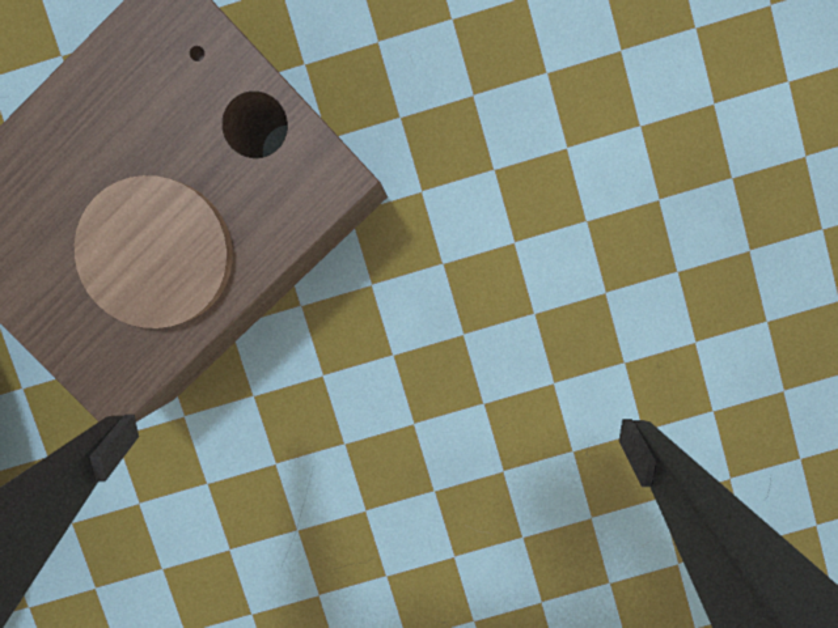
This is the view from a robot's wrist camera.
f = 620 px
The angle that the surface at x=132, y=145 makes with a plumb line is 90 deg.
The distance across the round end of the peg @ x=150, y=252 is 4 cm.
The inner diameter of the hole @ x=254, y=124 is 2 cm.
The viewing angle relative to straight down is 6 deg.
